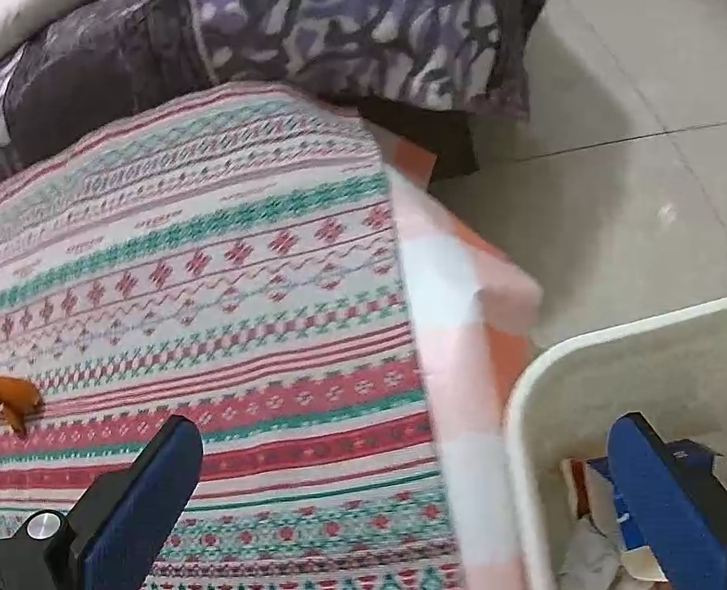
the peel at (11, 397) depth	285 mm.
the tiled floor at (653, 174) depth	551 mm.
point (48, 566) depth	58 mm.
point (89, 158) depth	417 mm.
